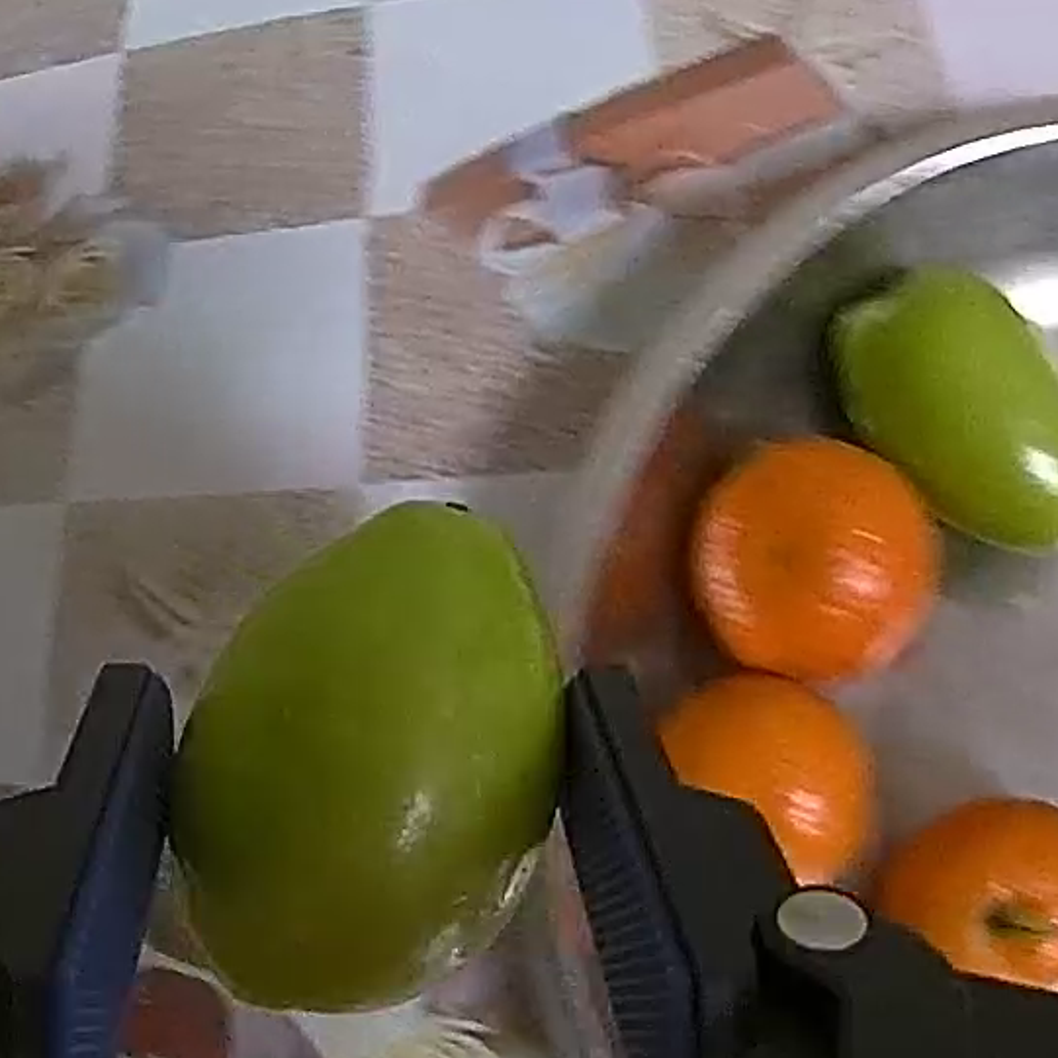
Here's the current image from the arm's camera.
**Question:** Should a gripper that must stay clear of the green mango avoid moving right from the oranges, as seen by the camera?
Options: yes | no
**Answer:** no

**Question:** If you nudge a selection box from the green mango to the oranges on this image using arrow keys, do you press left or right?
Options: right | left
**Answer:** right

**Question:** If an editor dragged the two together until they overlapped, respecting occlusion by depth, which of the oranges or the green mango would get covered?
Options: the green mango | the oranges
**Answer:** the oranges

